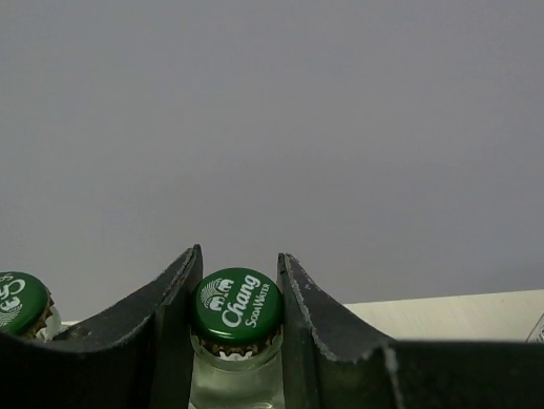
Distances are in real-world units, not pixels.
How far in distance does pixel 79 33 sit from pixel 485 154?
1.214 feet

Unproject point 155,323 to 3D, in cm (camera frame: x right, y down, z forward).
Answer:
(-2.4, 2.4, 8.3)

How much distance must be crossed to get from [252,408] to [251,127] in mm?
270

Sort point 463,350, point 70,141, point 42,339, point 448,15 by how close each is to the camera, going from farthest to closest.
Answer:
1. point 70,141
2. point 448,15
3. point 42,339
4. point 463,350

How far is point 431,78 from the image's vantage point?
0.347 meters

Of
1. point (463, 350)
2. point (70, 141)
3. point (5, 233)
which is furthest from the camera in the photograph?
point (5, 233)

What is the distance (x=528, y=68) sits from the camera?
0.351 m

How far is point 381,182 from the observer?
0.413 meters

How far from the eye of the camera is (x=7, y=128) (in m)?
0.330

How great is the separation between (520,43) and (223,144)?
0.257 m

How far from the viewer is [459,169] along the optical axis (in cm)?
41.0

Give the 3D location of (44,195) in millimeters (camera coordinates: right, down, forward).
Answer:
(-212, -9, 373)

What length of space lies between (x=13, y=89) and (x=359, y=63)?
0.895 feet

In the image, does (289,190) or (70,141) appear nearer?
(70,141)

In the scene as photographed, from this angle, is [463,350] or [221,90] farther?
[221,90]

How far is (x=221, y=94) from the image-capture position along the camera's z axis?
335mm

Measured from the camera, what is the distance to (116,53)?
0.998 ft

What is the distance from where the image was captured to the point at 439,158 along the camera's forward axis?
399 mm

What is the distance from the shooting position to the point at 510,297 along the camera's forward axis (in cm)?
34.7

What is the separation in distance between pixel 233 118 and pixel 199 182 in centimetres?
7.3

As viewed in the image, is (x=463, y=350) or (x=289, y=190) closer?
(x=463, y=350)

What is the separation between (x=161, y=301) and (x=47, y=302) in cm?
4.4

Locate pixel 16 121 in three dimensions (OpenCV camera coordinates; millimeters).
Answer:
(-209, -68, 327)
